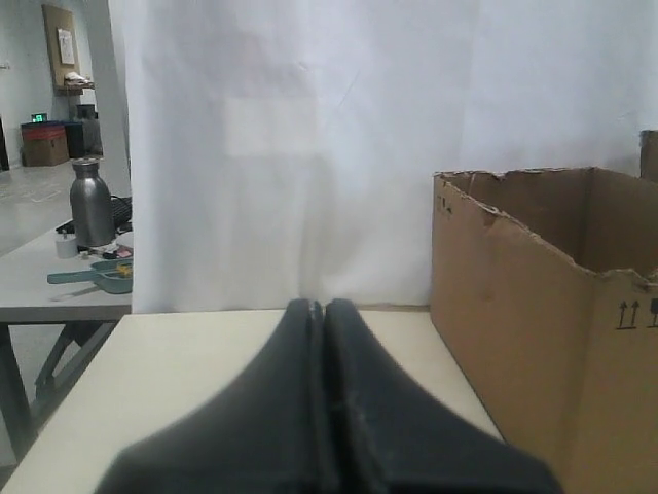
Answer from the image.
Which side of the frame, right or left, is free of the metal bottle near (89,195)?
Right
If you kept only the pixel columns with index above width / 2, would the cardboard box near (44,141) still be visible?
No
